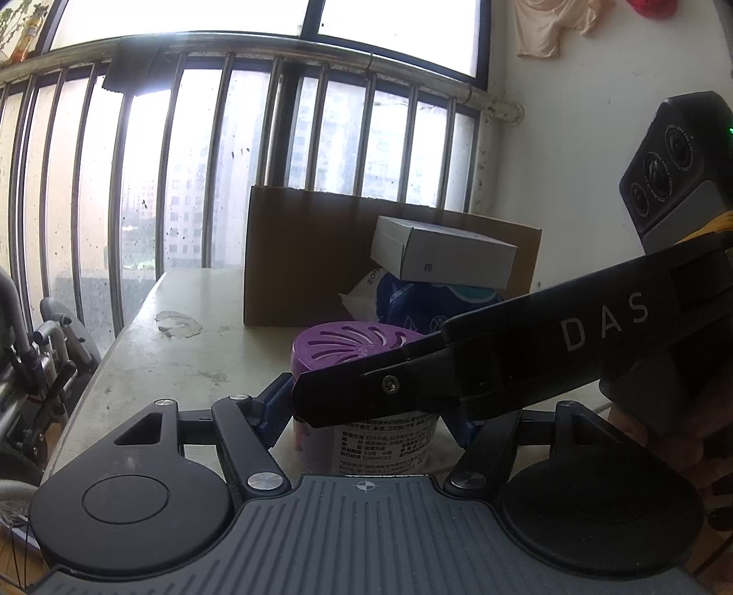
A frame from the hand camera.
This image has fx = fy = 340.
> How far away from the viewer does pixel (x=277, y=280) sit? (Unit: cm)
It's roughly 25.3 centimeters from the lens.
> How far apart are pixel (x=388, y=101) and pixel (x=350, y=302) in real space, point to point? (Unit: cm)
I'd say 74.5 centimeters.
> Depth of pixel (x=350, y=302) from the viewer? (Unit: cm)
26.6 centimeters from the camera.
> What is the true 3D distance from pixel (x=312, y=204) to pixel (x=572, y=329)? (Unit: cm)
Around 21.1 centimeters.
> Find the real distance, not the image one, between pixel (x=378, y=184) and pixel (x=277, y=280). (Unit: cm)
Somewhere around 68.2 centimeters.
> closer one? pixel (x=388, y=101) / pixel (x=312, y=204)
Closer: pixel (x=312, y=204)
